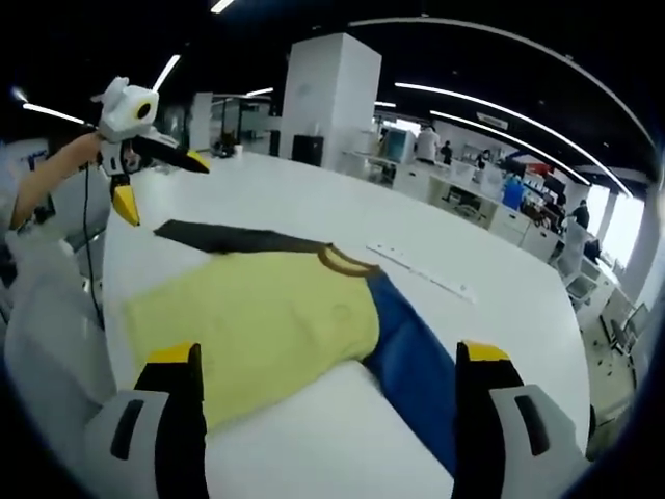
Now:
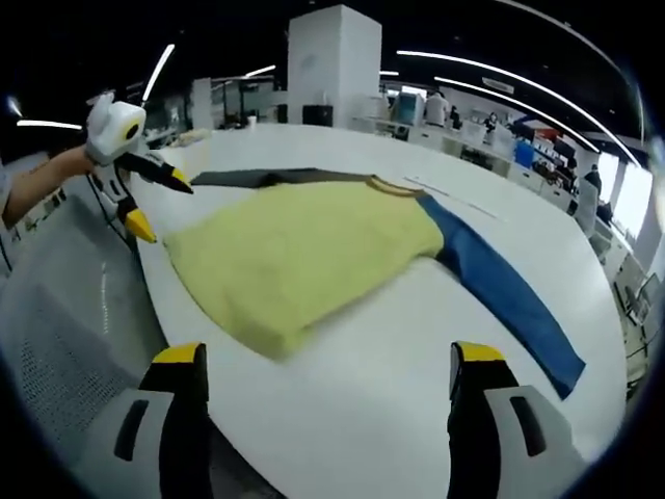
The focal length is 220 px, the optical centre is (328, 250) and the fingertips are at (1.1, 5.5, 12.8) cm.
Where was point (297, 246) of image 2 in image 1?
[226, 339]
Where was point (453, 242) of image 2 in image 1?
[389, 343]
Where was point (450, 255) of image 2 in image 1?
[379, 360]
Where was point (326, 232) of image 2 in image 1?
[256, 324]
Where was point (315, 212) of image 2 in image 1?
[253, 296]
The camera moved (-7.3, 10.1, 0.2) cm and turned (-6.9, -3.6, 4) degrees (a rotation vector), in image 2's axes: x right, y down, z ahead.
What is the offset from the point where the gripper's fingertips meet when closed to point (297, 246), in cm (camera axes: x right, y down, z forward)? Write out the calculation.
In image 1: (226, 339)
Lens distortion: too large to triangulate
Estimated depth ~ 27.7 cm
Right of the camera = (x - centre x) * depth / focal length = (297 - 328) * 27.7 / 220 = -3.9 cm
Down from the camera = (y - centre y) * depth / focal length = (246 - 250) * 27.7 / 220 = -0.5 cm
Offset = (right, down, depth) - fingertips = (-3.9, -0.5, 27.7) - (1.1, 5.5, 12.8) = (-5.0, -6.0, 14.9) cm
If I closed now, would that point be between the fingertips? no
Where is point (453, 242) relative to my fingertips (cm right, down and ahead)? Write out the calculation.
In image 1: (389, 343)
Lens distortion: too large to triangulate
Estimated depth ~ 29.1 cm
Right of the camera ~ 18.6 cm
Down from the camera ~ -1.2 cm
Offset = (right, down, depth) - fingertips = (18.6, -1.2, 29.1) - (1.1, 5.5, 12.8) = (17.5, -6.7, 16.3) cm
If I closed now, would that point be between the fingertips? no
